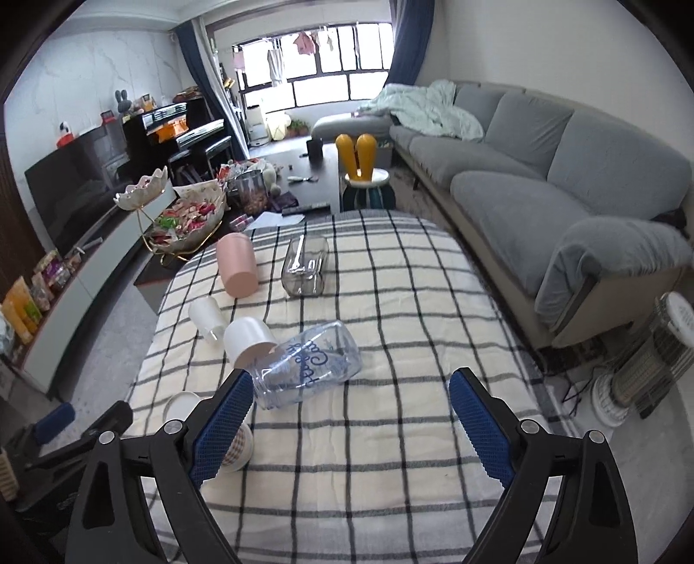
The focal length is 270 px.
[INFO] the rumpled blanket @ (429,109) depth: 170.7 cm.
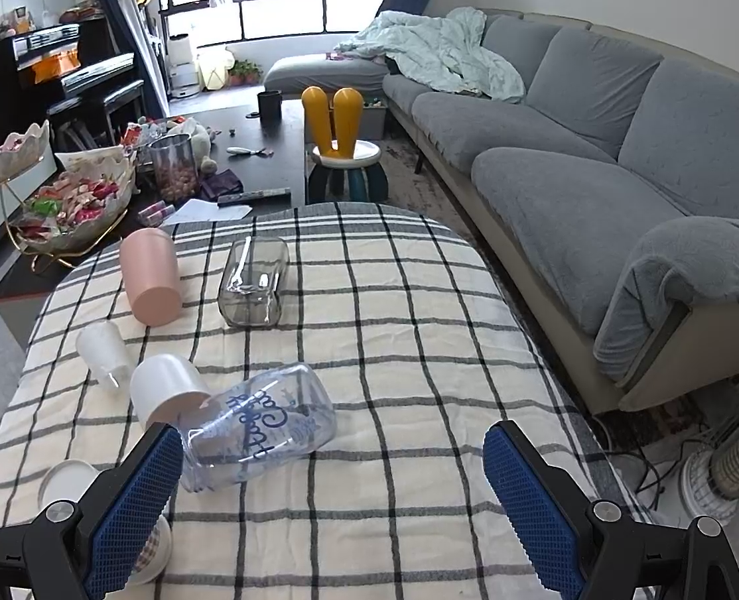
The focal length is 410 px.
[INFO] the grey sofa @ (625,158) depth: 116.9 cm.
